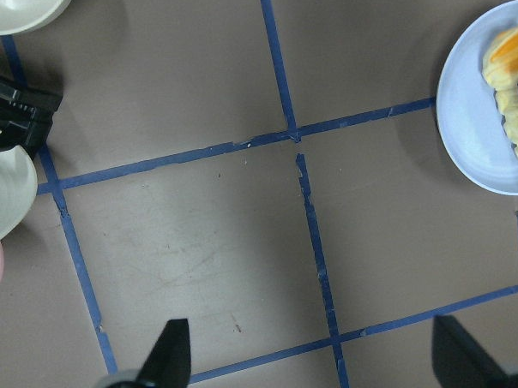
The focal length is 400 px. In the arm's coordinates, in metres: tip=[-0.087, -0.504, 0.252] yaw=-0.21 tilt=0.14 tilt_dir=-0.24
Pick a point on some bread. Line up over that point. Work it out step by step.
Bread: pixel (508, 101)
Where the gripper would land: (256, 210)
Offset right in the picture ≈ 0.263 m
Offset up in the picture ≈ 0.107 m
Picture right, in the arm's axes = (cos(yaw), sin(yaw)) = (cos(-0.21), sin(-0.21)) = (0.978, -0.208)
Picture up, in the arm's axes = (-sin(yaw), cos(yaw)) = (0.208, 0.978)
Move = offset right * picture right + offset up * picture up = 0.263 * (0.978, -0.208) + 0.107 * (0.208, 0.978) = (0.279, 0.050) m
Goal = tip + move = (-0.087, -0.504) + (0.279, 0.050) = (0.192, -0.454) m
Distance to move = sqrt(0.279^2 + 0.050^2) = 0.283 m
Lined up already (within 0.02 m)? 0.283 >= 0.02, so no
